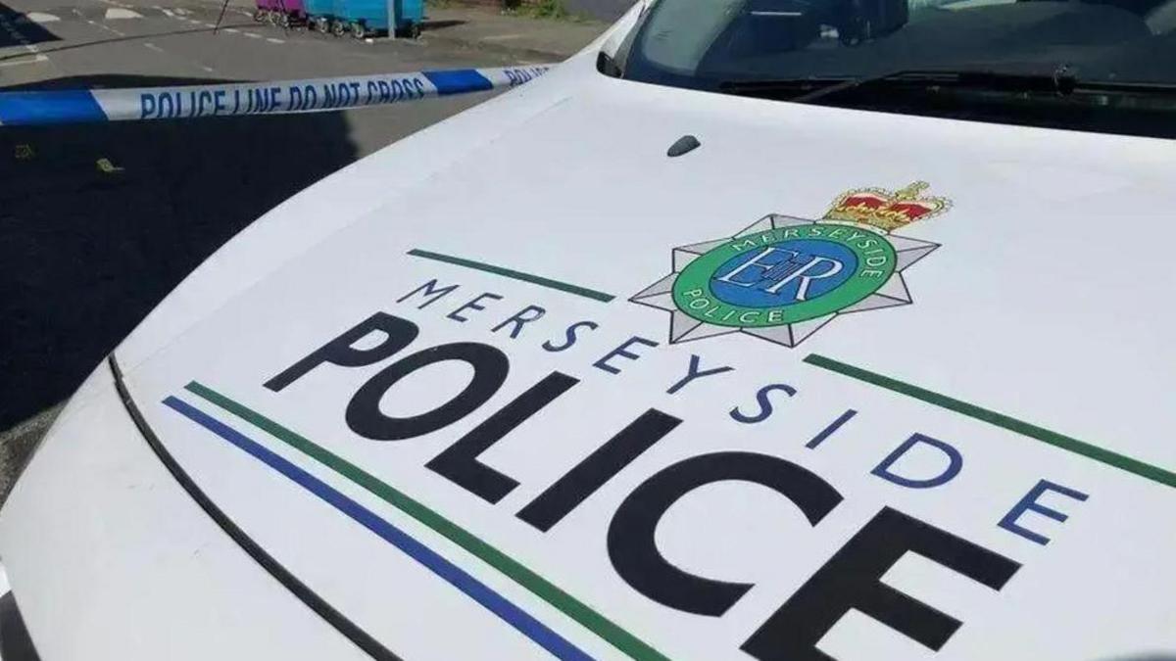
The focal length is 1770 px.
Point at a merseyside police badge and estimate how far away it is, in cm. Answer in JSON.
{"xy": [795, 268], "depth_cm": 160.4}
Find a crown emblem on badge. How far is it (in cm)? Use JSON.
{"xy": [887, 206], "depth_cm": 165.0}
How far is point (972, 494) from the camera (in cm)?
132.5
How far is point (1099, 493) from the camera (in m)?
1.294
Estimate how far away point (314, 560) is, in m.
1.432
